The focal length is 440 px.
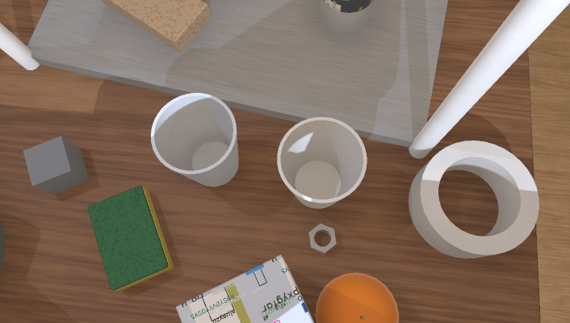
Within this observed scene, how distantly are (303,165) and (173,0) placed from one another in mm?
236

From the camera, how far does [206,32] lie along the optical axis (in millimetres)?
508

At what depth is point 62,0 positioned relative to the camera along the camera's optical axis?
52.7 cm

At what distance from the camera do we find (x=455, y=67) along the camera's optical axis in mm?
505

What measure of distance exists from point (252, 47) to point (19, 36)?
0.949 ft

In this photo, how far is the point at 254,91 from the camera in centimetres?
48.5

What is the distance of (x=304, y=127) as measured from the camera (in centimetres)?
40.0

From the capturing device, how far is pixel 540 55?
4.777ft

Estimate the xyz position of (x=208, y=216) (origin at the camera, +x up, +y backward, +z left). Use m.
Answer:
(-0.058, -0.466, 0.081)

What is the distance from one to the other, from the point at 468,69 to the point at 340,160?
16.8cm

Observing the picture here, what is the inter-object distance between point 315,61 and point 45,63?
1.036ft

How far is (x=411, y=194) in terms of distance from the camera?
1.491 feet

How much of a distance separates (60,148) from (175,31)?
172 millimetres

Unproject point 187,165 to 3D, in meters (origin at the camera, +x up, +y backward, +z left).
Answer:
(-0.005, -0.462, 0.102)

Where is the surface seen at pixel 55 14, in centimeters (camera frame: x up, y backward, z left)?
(17.5, -52.2, 27.3)

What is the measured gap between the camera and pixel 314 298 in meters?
0.440

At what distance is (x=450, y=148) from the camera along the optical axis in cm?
42.9
